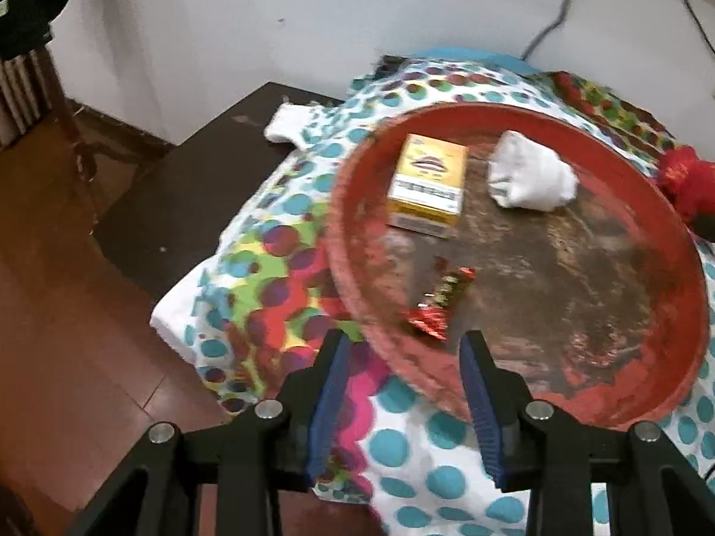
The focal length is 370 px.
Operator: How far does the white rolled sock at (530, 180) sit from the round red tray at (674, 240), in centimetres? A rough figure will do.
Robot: About 17 centimetres
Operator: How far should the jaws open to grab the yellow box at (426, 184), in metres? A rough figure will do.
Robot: About 0.05 metres
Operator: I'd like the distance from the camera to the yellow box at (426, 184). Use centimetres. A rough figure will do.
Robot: About 28 centimetres
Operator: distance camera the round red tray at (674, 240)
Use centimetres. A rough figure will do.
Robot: About 29 centimetres
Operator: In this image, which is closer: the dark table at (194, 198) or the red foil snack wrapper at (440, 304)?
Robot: The red foil snack wrapper
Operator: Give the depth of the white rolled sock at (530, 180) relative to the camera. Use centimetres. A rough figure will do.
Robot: About 29 centimetres
